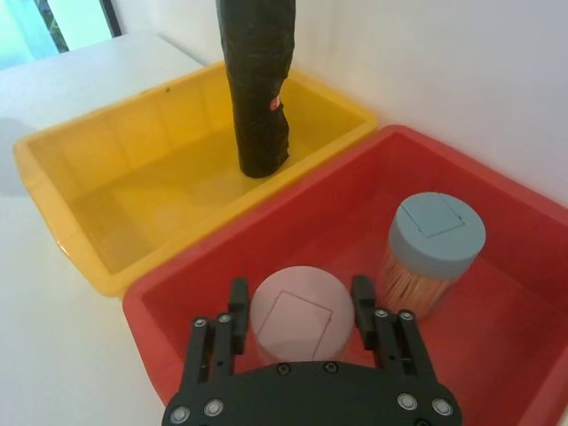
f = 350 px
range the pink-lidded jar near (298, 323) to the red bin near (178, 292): 9.4cm
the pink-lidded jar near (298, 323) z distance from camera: 15.7cm
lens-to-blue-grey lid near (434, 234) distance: 18.9cm
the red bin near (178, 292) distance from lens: 21.7cm
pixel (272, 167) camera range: 34.8cm
